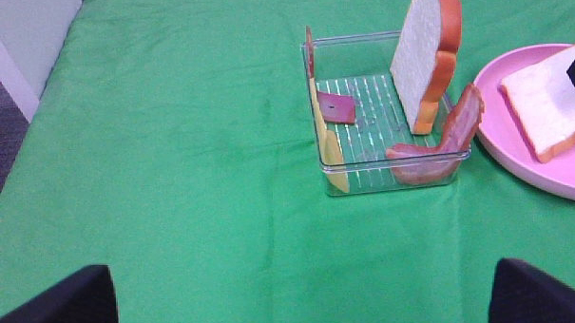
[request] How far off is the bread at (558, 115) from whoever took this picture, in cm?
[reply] about 46.1 cm
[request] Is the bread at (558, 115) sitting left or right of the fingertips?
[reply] right
